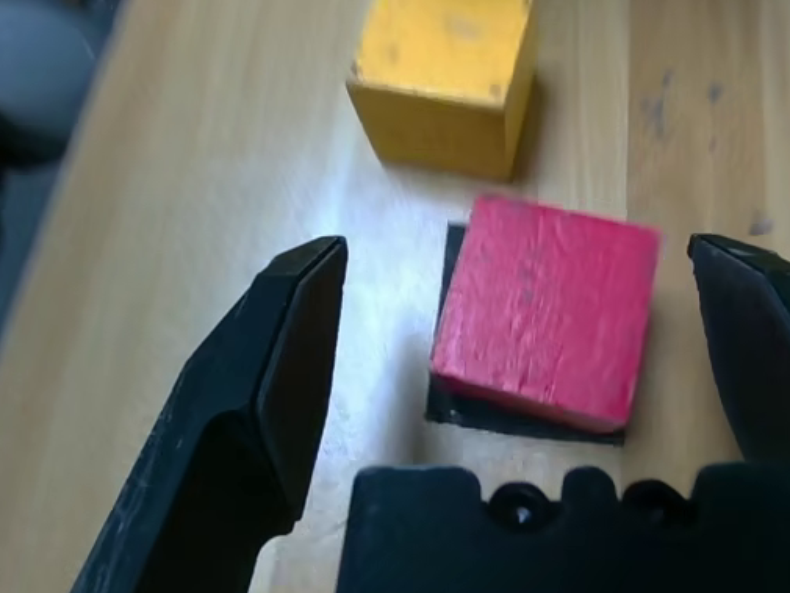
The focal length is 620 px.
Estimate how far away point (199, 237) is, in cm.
18.0
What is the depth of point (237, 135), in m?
0.192
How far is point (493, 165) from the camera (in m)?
0.170
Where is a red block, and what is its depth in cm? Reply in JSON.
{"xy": [545, 313], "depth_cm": 12.3}
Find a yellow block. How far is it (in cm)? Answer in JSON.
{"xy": [440, 82], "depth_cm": 14.7}
